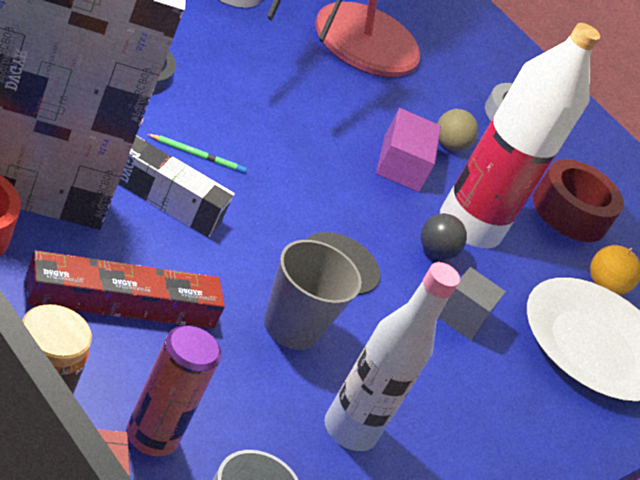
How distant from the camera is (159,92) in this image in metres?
1.744

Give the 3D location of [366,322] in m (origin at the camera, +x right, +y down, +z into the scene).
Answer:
(0.052, 0.093, 1.579)

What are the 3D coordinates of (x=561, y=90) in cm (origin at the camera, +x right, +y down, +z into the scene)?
(27.9, -17.3, 161.7)

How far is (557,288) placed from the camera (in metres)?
1.737

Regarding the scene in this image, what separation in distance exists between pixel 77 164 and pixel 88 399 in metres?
0.262

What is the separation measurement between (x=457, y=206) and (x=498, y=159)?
9.4cm

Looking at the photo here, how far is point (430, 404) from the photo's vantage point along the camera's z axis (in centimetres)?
152.1

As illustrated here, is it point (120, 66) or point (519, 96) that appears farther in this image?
point (519, 96)

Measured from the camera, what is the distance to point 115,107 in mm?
1415

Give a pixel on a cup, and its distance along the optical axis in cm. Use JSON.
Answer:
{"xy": [316, 276], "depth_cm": 152.4}

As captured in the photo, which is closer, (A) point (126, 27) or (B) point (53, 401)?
(B) point (53, 401)

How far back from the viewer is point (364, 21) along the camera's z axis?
2031 mm

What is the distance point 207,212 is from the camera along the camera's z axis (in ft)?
5.127

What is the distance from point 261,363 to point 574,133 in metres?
0.789

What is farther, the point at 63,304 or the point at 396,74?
the point at 396,74

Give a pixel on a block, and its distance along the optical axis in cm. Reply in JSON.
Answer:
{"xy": [409, 150], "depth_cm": 176.9}

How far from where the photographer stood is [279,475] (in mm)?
1248

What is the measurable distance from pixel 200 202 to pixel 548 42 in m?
2.377

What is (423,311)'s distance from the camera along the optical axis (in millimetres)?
1321
